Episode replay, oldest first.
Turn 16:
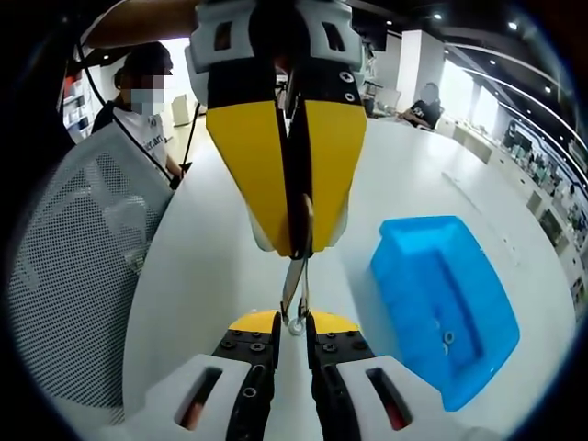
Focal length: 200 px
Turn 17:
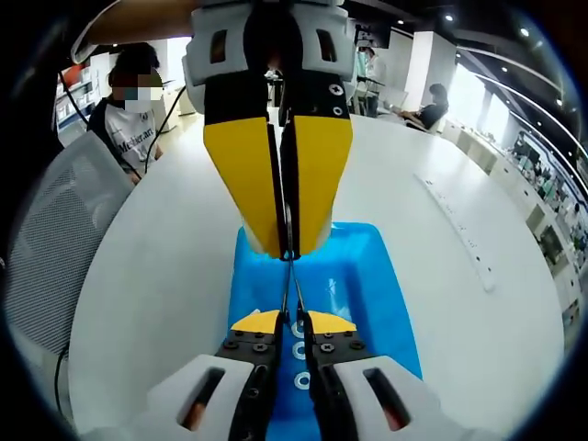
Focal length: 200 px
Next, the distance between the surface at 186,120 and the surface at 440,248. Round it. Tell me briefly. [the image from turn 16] ~447 cm
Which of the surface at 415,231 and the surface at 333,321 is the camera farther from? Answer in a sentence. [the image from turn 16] It's the surface at 415,231.
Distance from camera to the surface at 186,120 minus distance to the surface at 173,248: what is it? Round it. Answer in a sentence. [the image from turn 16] It's 301 cm deeper.
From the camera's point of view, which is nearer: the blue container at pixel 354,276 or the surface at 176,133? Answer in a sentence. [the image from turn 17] The blue container at pixel 354,276 sits closer.
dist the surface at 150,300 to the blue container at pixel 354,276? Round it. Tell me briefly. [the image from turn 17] Roughly 21 cm in a straight line.
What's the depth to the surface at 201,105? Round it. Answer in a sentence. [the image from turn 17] I'd estimate 6 cm.
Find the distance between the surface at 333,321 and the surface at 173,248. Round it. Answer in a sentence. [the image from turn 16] It's about 19 cm.
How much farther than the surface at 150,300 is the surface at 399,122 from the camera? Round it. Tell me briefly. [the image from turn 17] Roughly 151 cm.
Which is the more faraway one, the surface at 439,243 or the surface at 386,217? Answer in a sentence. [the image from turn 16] I'd go with the surface at 386,217.
